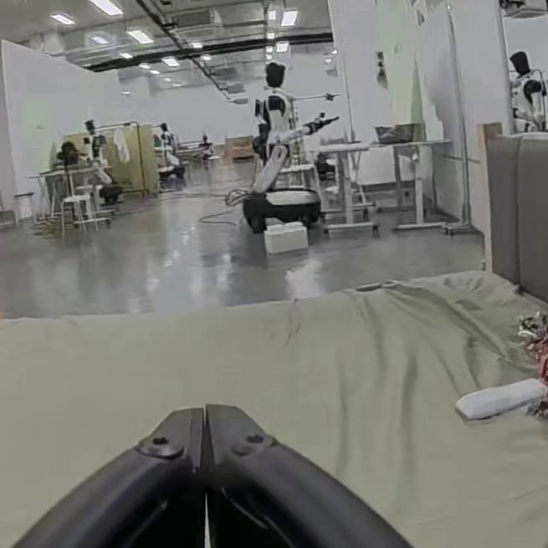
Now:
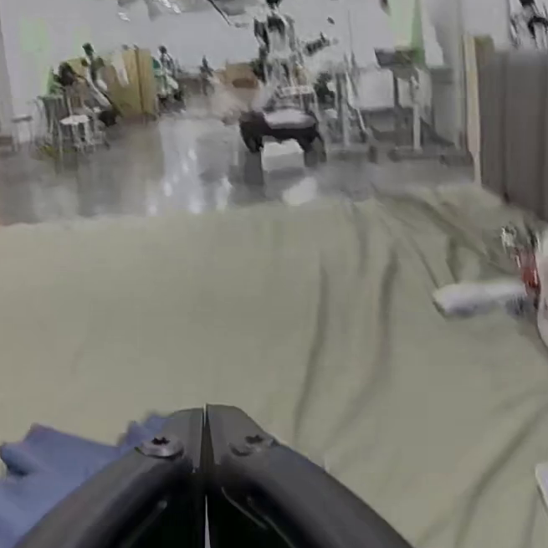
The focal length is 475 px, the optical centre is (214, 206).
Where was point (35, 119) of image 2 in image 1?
[37, 195]
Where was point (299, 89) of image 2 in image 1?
[300, 167]
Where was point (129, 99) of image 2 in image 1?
[130, 175]
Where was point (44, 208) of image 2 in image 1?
[46, 287]
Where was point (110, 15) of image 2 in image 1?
[111, 91]
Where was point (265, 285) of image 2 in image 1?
[283, 395]
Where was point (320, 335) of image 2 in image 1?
[343, 451]
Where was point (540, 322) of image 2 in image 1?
out of view
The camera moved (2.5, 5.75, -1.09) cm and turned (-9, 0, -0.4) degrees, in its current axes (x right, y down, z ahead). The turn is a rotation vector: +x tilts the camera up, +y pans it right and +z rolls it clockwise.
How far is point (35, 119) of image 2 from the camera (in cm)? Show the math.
Same point in image 1: (37, 195)
Lens distortion: too large to triangulate
Depth ≈ 687.7 cm
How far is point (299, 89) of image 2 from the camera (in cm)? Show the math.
Same point in image 1: (300, 167)
Lens distortion: small
Corrected for the turn = (300, 167) rotated by (9, 0, 0.4) degrees = (303, 91)
Disparity in x = 303 - 299 = 4 px, too small to triangulate
Depth ≈ 451.5 cm
